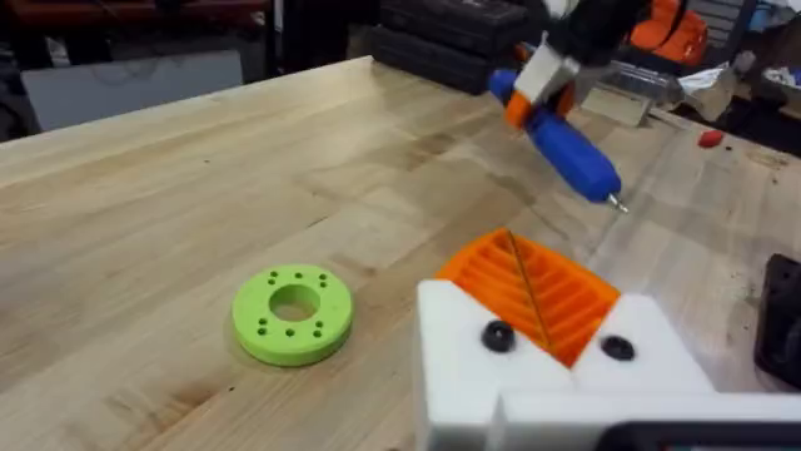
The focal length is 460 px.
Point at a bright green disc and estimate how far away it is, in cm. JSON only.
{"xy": [284, 342], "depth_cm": 31.4}
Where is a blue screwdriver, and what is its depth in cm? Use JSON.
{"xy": [580, 162], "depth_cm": 44.2}
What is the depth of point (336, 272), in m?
0.40
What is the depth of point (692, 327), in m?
0.41
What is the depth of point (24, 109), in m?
1.70
